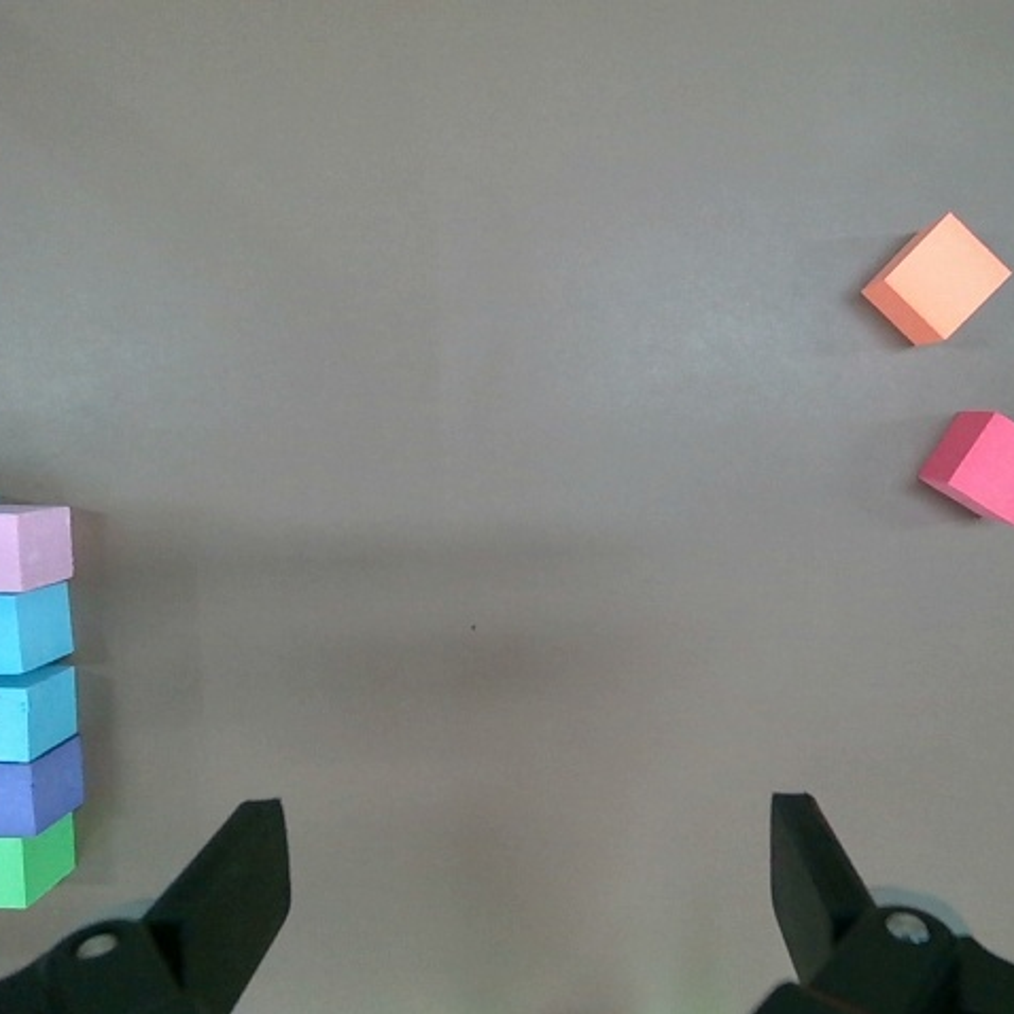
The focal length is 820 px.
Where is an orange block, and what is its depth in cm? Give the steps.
Location: (945, 274)
Edge pixels: (902, 249), (968, 315)
Apparent size = sqrt((968 - 902)^2 + (315 - 249)^2) = 93 px
Real size ≈ 6.3 cm
Distance from the camera = focal length * real size / apparent size = 820 * 6.3 / 93 = 55.5 cm
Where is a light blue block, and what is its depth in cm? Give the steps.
Location: (7, 720)
Edge pixels: (11, 677), (15, 760)
Apparent size = sqrt((15 - 11)^2 + (760 - 677)^2) = 83 px
Real size ≈ 6.4 cm
Distance from the camera = focal length * real size / apparent size = 820 * 6.4 / 83 = 63.2 cm
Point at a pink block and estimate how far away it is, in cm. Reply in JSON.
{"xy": [991, 465], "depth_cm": 56.9}
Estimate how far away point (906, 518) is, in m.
0.629
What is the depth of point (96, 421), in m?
0.650
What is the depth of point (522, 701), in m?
0.662
